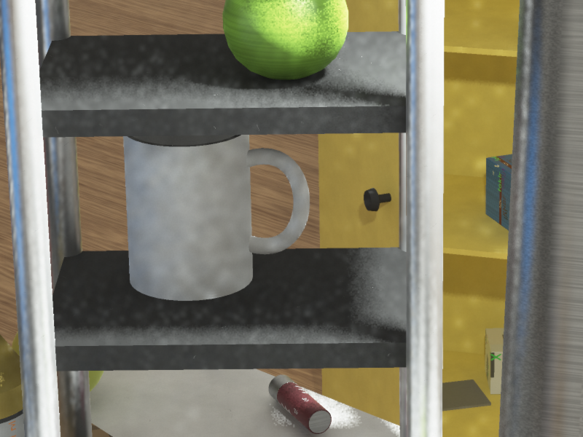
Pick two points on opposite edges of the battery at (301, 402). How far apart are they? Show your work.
Actual size: about 1.8 cm
Edges: (291, 414), (308, 394)
Apparent size = sqrt((308 - 291)^2 + (414 - 394)^2) = 26 px
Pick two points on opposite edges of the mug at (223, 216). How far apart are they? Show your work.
Actual size: about 10.8 cm
Edges: (127, 219), (307, 215)
Apparent size = sqrt((307 - 127)^2 + (219 - 215)^2) = 180 px
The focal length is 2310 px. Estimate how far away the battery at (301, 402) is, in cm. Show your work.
Distance = focal length * actual size / apparent size = 2310 * 1.8 / 26 = 159.9 cm
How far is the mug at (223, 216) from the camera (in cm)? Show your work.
Distance = focal length * actual size / apparent size = 2310 * 10.8 / 180 = 138.6 cm
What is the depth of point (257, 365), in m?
1.322
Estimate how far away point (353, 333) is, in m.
1.329
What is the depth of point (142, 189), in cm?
136.7
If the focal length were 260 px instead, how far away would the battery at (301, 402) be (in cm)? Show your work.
Distance = focal length * actual size / apparent size = 260 * 1.8 / 26 = 18.0 cm
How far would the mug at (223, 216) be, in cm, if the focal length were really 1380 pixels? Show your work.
Distance = focal length * actual size / apparent size = 1380 * 10.8 / 180 = 82.8 cm
